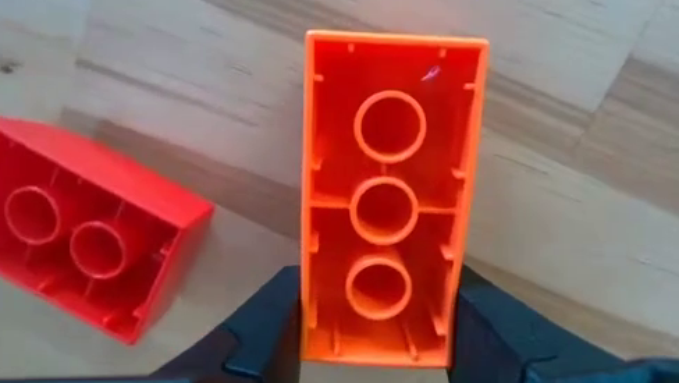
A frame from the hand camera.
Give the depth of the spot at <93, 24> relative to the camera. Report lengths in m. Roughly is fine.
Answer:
about 0.10 m
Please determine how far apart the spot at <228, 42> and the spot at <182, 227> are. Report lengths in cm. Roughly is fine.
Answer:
about 4 cm
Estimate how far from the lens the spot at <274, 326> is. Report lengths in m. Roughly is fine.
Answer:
about 0.07 m
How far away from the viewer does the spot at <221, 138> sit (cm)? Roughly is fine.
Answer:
about 10 cm
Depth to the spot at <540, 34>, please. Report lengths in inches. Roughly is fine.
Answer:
about 4 in
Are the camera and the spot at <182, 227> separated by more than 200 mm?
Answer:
nope
